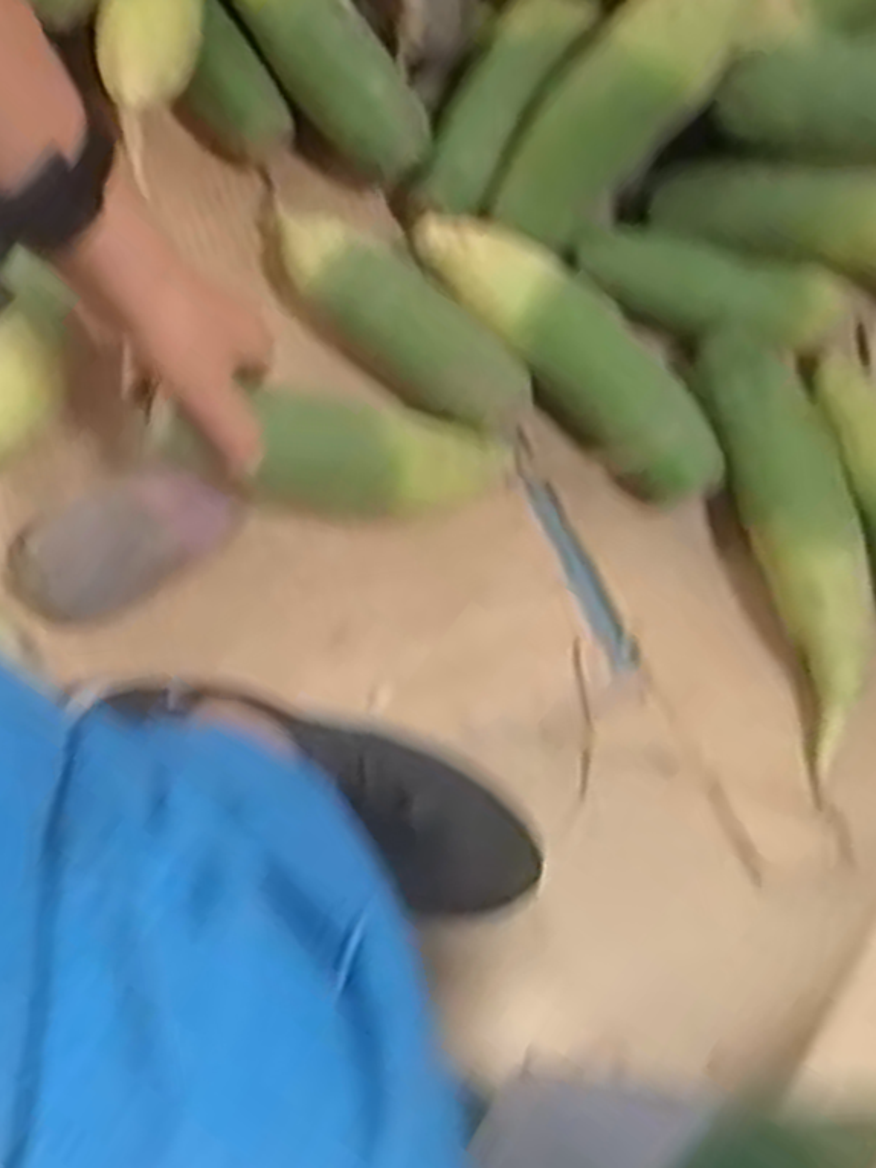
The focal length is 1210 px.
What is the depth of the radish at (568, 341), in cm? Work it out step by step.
Edge pixels: (453, 216), (705, 496)
Physical span ≈ 21.4 cm
Apparent span = sqrt((705 - 453)^2 + (496 - 216)^2) = 377 px
Depth = focal length * physical span / apparent span = 1210 * 21.4 / 377 = 68.7 cm
